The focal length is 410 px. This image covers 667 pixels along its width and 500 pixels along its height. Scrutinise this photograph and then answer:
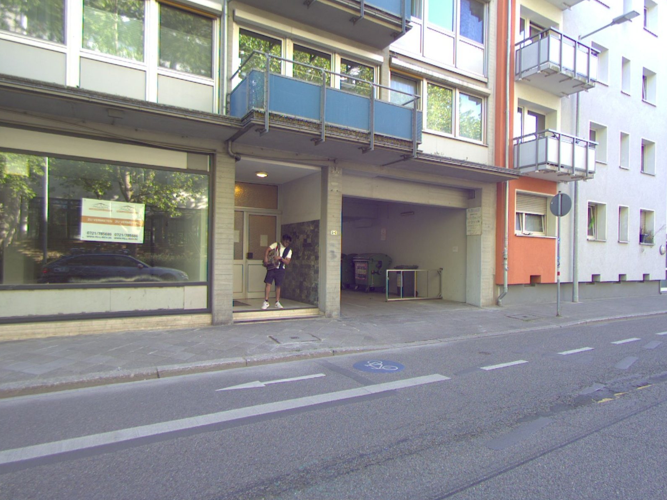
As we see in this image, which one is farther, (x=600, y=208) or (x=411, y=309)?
(x=600, y=208)

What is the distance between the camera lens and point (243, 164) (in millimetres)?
9341

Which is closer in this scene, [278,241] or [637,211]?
[278,241]

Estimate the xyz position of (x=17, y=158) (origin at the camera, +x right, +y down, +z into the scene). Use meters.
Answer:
(-5.29, -1.47, 6.79)

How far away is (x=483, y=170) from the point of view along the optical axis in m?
10.9

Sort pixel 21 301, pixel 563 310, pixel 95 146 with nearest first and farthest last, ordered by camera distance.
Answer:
pixel 21 301 → pixel 95 146 → pixel 563 310

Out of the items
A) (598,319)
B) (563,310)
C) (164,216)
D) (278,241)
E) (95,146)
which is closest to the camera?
(95,146)

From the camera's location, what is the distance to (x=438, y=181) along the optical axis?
11.6 m

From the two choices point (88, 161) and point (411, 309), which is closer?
point (88, 161)

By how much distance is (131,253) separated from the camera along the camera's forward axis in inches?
785

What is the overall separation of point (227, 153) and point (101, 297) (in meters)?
3.47

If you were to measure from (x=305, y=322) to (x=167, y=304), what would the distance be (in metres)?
2.73

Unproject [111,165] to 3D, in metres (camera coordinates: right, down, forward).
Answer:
(-4.16, -1.51, 7.61)

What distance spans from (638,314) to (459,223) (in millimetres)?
5410

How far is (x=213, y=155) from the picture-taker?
320 inches

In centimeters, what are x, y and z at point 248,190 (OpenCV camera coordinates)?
(-231, -155, 1109)

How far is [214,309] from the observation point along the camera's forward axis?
8.13 metres

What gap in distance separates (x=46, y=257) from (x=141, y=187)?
11409mm

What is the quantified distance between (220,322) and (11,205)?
23.0ft

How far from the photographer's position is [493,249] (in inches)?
492

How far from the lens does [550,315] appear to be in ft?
35.2

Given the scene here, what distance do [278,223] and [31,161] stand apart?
18.9 feet

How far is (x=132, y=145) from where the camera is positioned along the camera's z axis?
24.3 ft
